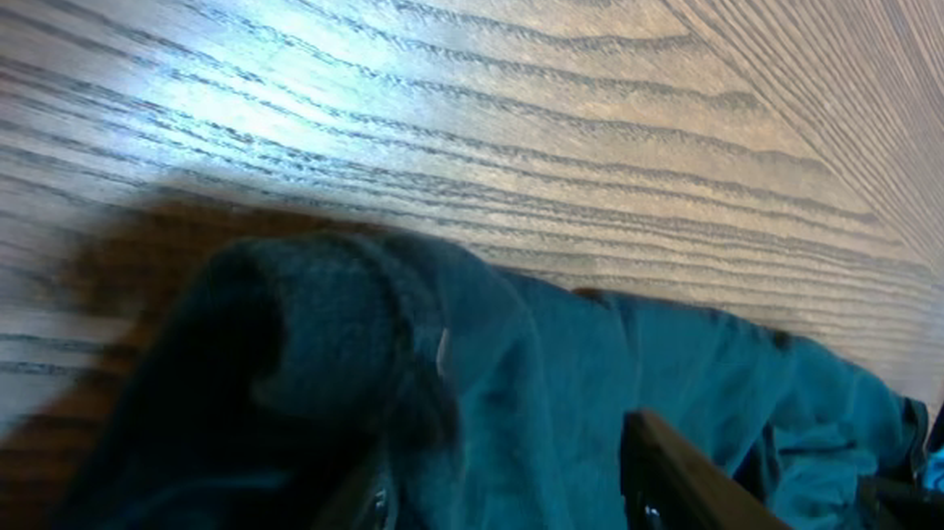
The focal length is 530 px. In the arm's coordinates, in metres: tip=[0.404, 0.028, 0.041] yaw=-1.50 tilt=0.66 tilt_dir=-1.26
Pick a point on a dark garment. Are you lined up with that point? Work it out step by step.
Dark garment: at (288, 408)
Where the gripper would land if it went straight down: (434, 357)
Gap right in the picture ≈ -0.032 m
Gap up in the picture ≈ 0.002 m
Picture right, in the arm's axes = (cos(yaw), sin(yaw)) = (cos(-1.50), sin(-1.50)) = (0.071, -0.997)
Picture up, in the arm's axes = (-sin(yaw), cos(yaw)) = (0.997, 0.071)
Move = gap right × picture right + gap up × picture up = -0.032 × (0.071, -0.997) + 0.002 × (0.997, 0.071) = (0.000, 0.032) m
Target = tip + move = (0.404, 0.028) + (0.000, 0.032) = (0.404, 0.060) m
Length of the move = √(0.000² + 0.032²) = 0.032 m
Lined up (within 0.02 m)? 0.032 ≥ 0.02, so no
